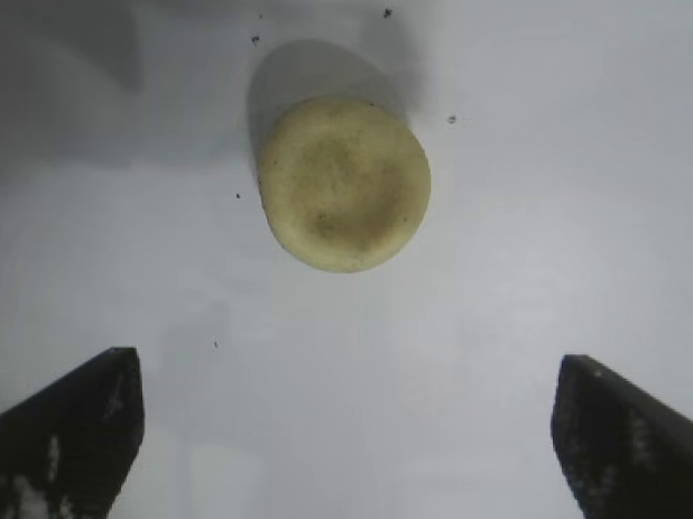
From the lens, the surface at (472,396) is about 10 inches away.
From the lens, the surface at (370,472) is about 10 inches away.
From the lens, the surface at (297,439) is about 10 inches away.
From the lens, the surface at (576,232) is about 9 inches away.
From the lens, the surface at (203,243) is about 9 inches away.
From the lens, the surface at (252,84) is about 9 inches away.
